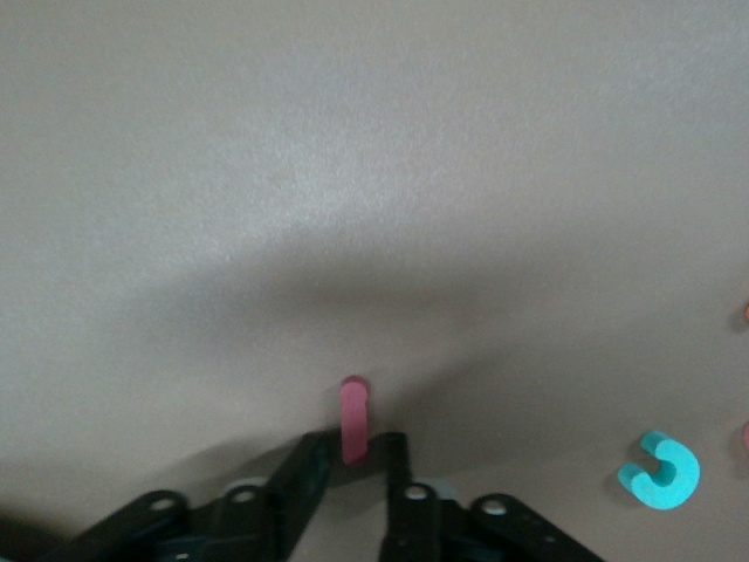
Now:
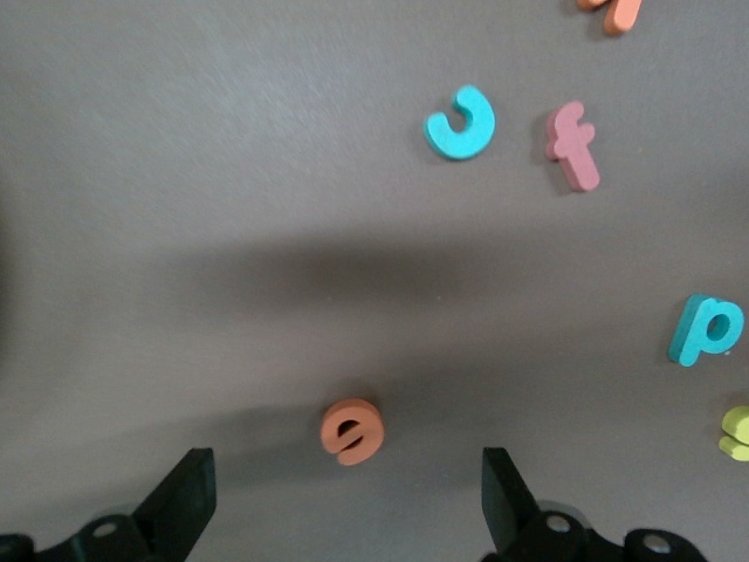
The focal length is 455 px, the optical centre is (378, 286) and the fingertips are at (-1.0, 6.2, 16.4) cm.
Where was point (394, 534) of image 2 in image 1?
out of view
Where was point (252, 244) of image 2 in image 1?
out of view
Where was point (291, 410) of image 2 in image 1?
out of view
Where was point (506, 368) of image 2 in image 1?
out of view
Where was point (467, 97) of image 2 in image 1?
[666, 451]
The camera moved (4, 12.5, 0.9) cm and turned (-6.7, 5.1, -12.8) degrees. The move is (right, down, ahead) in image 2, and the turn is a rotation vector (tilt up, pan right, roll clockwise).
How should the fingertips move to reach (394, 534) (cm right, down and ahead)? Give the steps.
Match in image 1: out of view, so can't triangulate
Depth by eye ≈ 20.4 cm
Right of the camera = (x - centre x) × depth / focal length = (394 - 378) × 20.4 / 455 = 0.7 cm
Down from the camera = (y - centre y) × depth / focal length = (534 - 286) × 20.4 / 455 = 11.1 cm
Offset = (right, down, depth) - fingertips = (0.7, 11.1, 20.4) - (-1.0, 6.2, 16.4) = (1.7, 4.9, 4.0) cm
Between the fingers? no
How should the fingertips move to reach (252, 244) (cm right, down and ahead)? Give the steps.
Match in image 1: out of view, so can't triangulate
Depth by eye ≈ 17.1 cm
Right of the camera = (x - centre x) × depth / focal length = (252 - 378) × 17.1 / 455 = -4.7 cm
Down from the camera = (y - centre y) × depth / focal length = (244 - 286) × 17.1 / 455 = -1.6 cm
Offset = (right, down, depth) - fingertips = (-4.7, -1.6, 17.1) - (-1.0, 6.2, 16.4) = (-3.7, -7.8, 0.7) cm
Between the fingers? no
